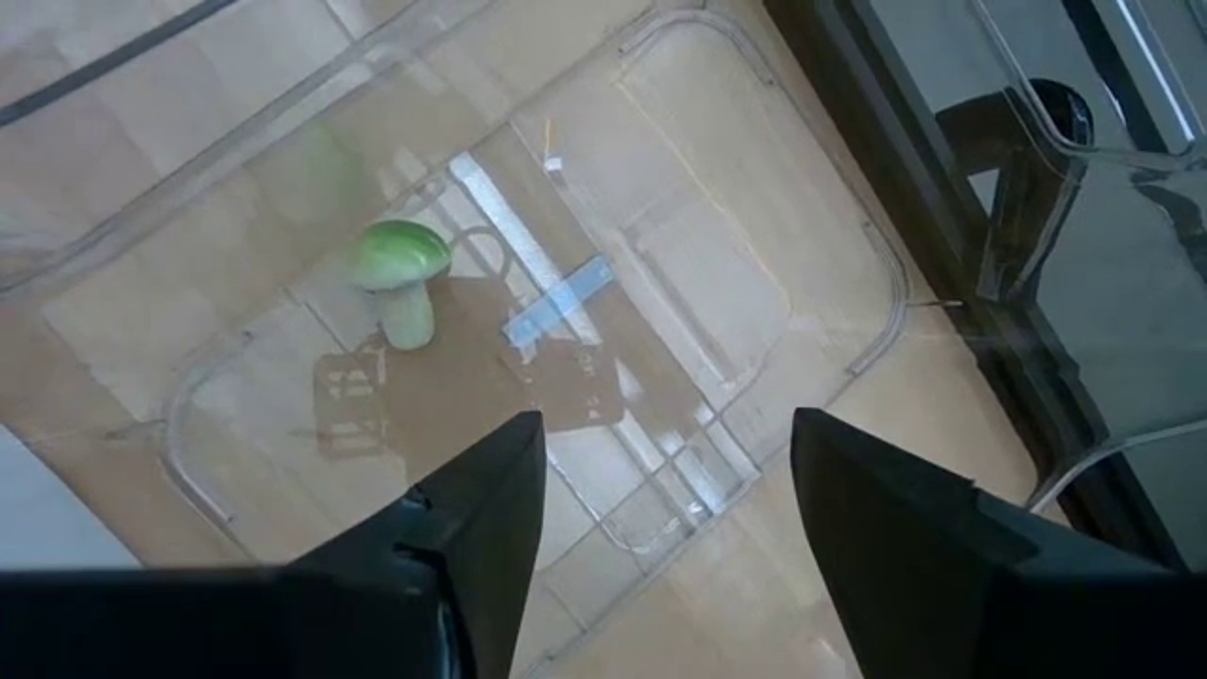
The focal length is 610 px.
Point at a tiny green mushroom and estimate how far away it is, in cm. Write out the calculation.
Position in the image: (404, 255)
Opposite edges: (386, 335), (410, 222)
Apparent size = √((410 − 386)² + (335 − 222)²) = 116 px
Actual size ≈ 3.4 cm
Distance = focal length × actual size / apparent size = 610 × 3.4 / 116 = 17.9 cm
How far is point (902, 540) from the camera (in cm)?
7.2
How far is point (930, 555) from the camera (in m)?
0.066
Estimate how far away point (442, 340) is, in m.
0.191
